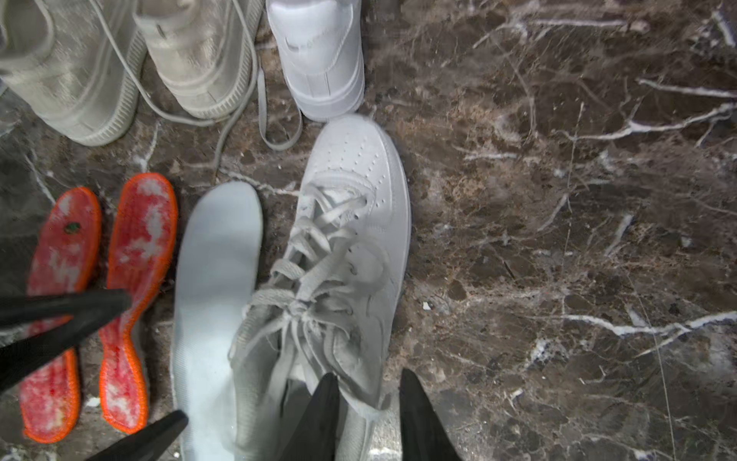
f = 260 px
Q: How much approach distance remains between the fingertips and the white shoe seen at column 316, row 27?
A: About 0.158 meters along the axis.
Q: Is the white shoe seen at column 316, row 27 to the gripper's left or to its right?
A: Going by the photo, left.
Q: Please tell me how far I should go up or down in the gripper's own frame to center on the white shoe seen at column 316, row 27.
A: Move the gripper 0.129 meters up.
